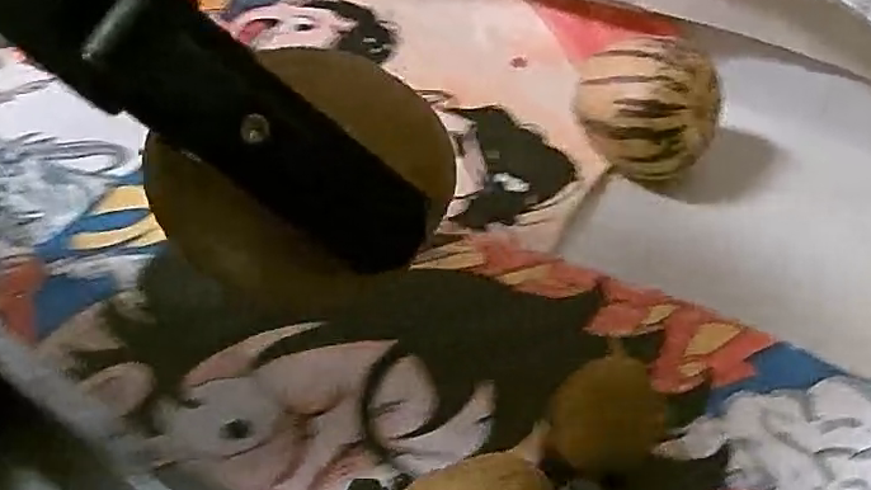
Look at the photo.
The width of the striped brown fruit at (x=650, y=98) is 51 millimeters.
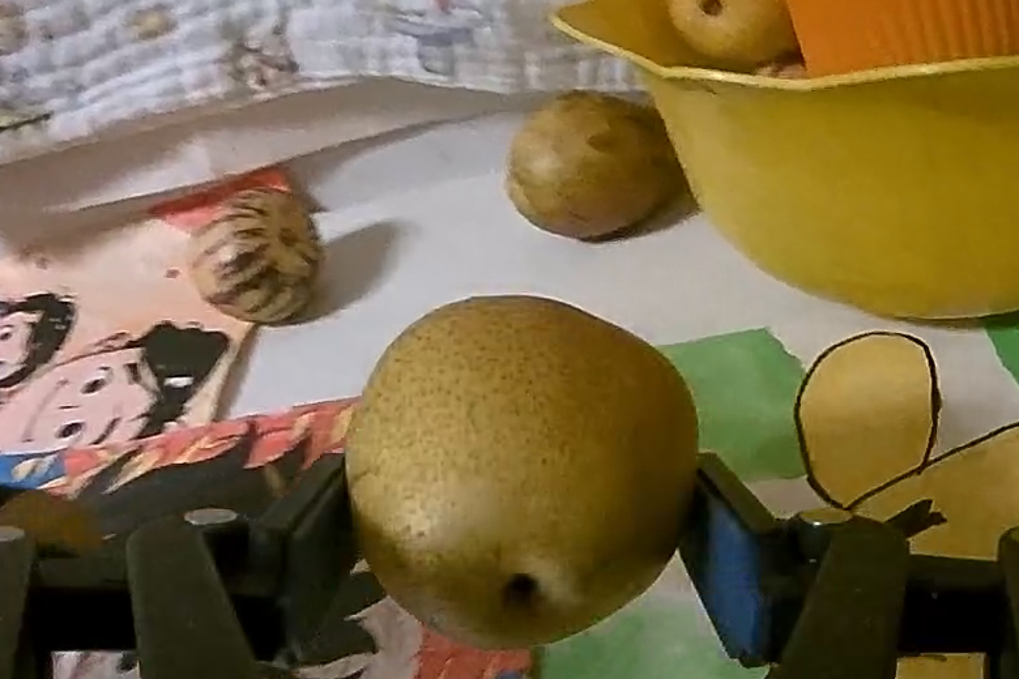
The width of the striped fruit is 49 millimeters.
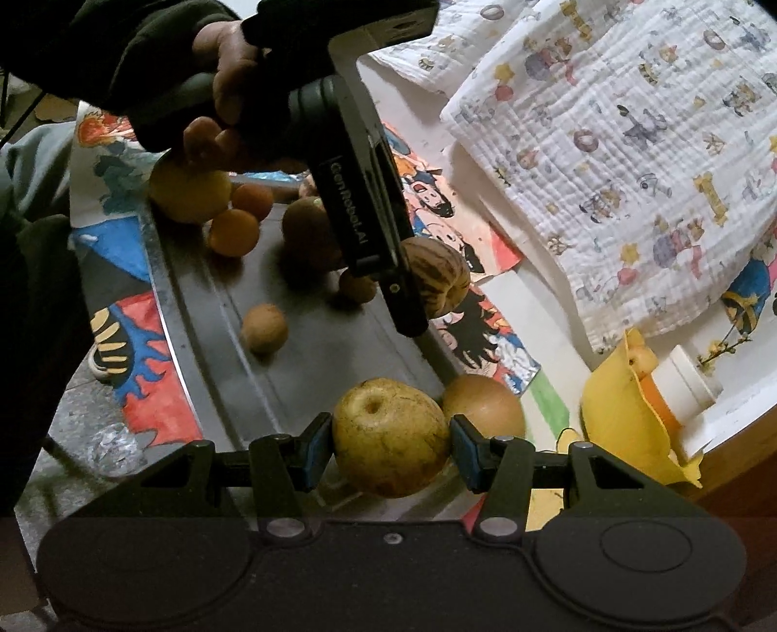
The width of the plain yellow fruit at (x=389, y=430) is 42 millimeters.
